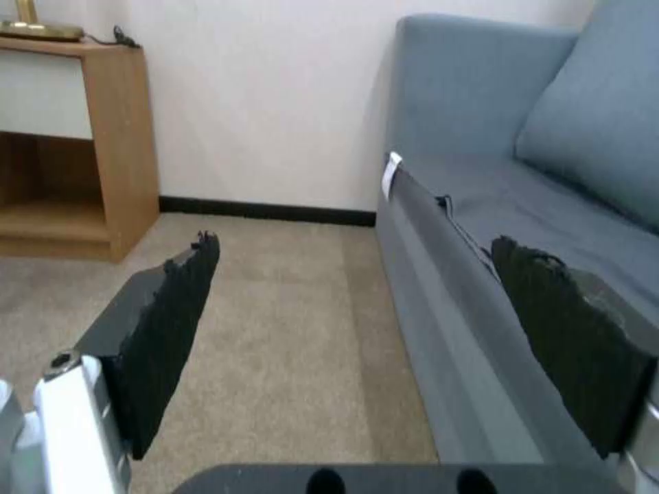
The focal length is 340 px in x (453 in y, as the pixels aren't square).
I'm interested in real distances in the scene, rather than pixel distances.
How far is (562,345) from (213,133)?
1.280 meters

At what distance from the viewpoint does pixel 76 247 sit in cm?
97.6

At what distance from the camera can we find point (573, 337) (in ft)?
0.288

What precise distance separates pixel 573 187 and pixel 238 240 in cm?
98.7

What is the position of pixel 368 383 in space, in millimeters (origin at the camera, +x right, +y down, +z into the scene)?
(85, 223, 738)

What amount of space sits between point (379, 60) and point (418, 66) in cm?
17.3

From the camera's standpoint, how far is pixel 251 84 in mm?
1188

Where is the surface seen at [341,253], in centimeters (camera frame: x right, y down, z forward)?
(4.1, 1.4, 117.4)

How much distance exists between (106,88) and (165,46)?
0.946ft

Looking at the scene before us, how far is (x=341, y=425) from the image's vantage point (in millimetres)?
648

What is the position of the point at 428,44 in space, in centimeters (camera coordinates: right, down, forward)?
(30.8, -47.8, 105.2)

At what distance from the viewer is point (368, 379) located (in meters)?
0.745

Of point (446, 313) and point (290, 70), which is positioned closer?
point (446, 313)

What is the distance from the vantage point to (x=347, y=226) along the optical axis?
52.95 inches

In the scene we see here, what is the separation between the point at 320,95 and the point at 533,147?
69.8cm

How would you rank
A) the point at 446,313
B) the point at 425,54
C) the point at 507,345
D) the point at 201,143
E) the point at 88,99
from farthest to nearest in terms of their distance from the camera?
the point at 201,143
the point at 425,54
the point at 88,99
the point at 446,313
the point at 507,345

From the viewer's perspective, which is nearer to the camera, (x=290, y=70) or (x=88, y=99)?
(x=88, y=99)

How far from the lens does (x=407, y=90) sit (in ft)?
3.539

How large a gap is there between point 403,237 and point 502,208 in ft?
0.813

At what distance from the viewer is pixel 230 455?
57.9 centimetres

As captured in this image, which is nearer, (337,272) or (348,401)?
(348,401)

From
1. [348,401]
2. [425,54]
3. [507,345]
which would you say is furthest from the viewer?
[425,54]

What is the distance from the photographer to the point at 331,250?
1184 millimetres
